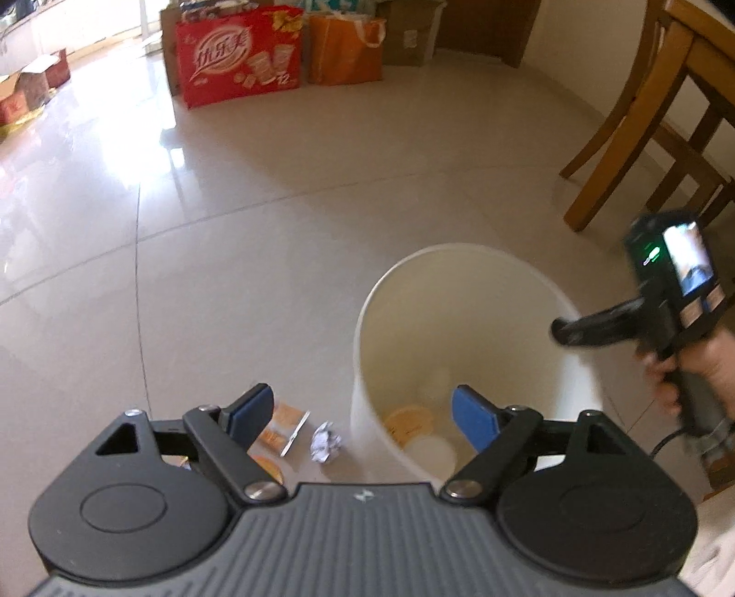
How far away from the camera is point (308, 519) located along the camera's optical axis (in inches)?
2.07

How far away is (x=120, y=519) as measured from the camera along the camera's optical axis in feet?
0.131

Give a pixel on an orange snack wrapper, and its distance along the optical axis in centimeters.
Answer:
(280, 425), 45.4 centimeters

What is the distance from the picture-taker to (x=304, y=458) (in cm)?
44.2

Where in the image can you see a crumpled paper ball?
(326, 443)

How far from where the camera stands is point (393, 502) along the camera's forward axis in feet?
0.190

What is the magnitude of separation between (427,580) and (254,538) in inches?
1.16

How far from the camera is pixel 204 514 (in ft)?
0.159

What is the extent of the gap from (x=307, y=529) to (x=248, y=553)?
1.2 centimetres

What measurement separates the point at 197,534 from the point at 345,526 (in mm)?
26

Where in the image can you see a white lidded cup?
[432,453]

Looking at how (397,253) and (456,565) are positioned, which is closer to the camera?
(456,565)

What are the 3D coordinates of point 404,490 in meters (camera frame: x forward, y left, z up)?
(0.062, -0.007, -0.037)

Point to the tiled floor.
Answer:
(253, 221)

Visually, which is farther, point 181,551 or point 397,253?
point 397,253

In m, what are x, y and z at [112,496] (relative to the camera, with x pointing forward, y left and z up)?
(0.045, 0.052, -0.038)

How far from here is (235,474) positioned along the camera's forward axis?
6.4 cm

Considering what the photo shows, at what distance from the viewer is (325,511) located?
0.055 meters

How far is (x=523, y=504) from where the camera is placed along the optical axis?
2.06 inches
